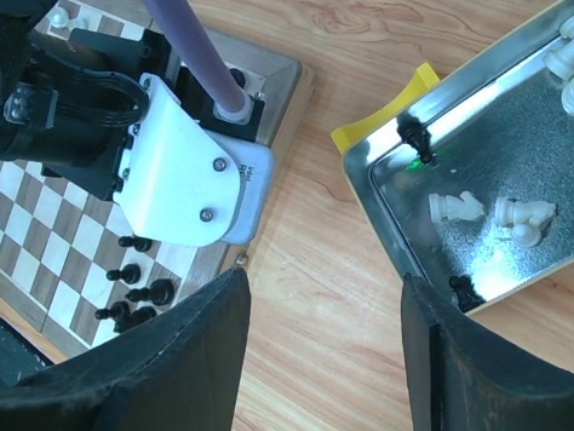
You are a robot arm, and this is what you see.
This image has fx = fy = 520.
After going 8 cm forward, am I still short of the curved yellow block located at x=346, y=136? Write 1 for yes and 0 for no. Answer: 1
